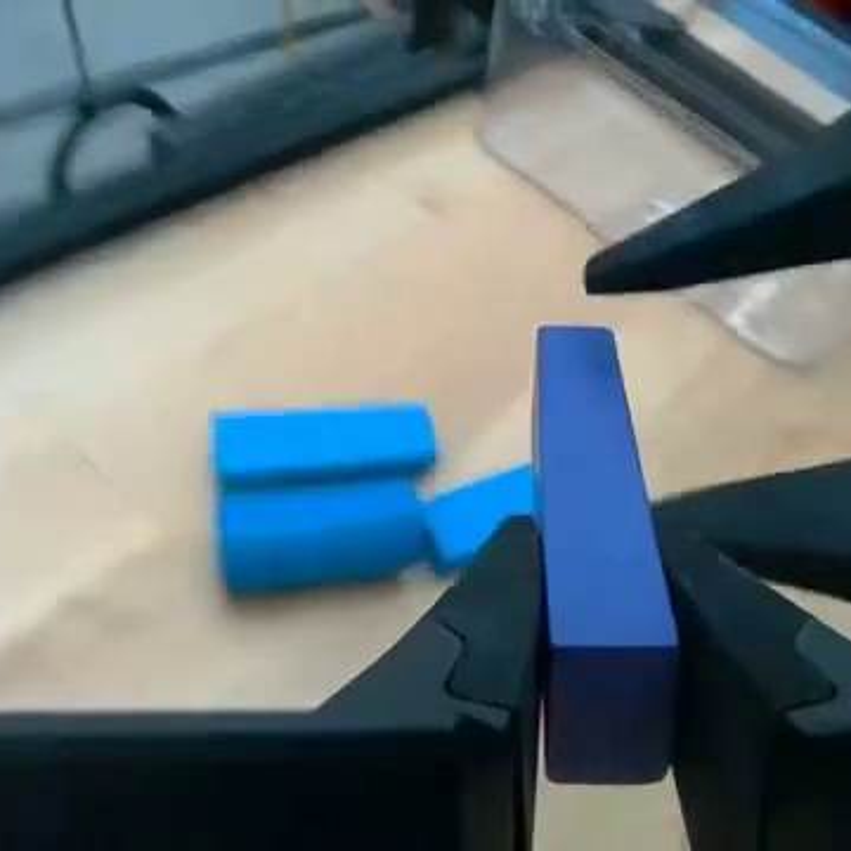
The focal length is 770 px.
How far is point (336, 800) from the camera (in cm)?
3.5
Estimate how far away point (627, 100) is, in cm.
49.4
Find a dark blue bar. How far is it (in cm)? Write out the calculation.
Pixel: (599, 556)
Edge pixels: (541, 556), (657, 551)
Apparent span = sqrt((657 - 541)**2 + (556 - 551)**2) = 116 px
Actual span ~ 1.4 cm
Depth = focal length * actual span / apparent span = 770 * 1.4 / 116 = 9.3 cm
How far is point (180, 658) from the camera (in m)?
0.225
